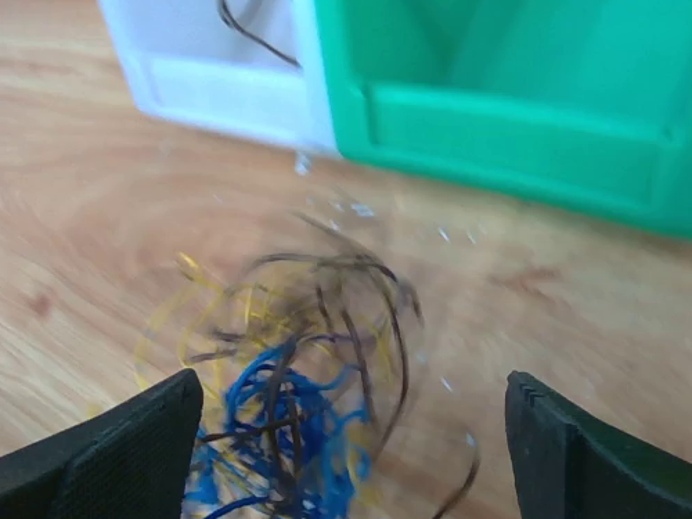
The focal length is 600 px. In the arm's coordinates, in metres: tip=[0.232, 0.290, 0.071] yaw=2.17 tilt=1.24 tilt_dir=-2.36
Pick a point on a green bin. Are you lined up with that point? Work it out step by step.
Green bin: pixel (544, 134)
Going straight down, the gripper lands at: (443, 422)
Offset right in the picture ≈ 0.049 m
Offset up in the picture ≈ 0.070 m
Picture right, in the arm's axes = (cos(yaw), sin(yaw)) = (cos(2.17), sin(2.17)) = (-0.564, 0.826)
Picture up, in the arm's axes = (-sin(yaw), cos(yaw)) = (-0.826, -0.564)
Move = offset right · picture right + offset up · picture up = 0.049 · (-0.564, 0.826) + 0.070 · (-0.826, -0.564) = (-0.085, 0.001) m
Target = tip + move = (0.232, 0.290) + (-0.085, 0.001) = (0.147, 0.291) m
Length of the move = √((-0.085)² + 0.001²) = 0.085 m
Lined up (within 0.02 m)? 0.085 ≥ 0.02, so no
